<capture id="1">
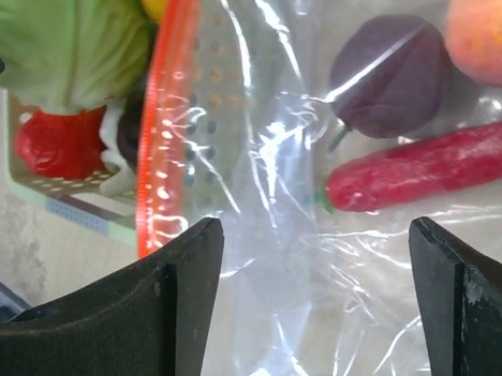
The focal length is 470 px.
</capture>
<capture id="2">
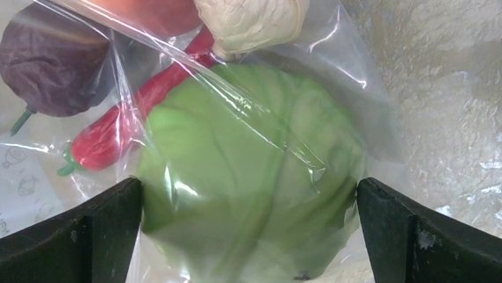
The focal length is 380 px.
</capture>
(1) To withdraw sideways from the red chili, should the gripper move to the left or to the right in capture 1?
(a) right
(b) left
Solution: (b)
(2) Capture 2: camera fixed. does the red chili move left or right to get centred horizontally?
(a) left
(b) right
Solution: (b)
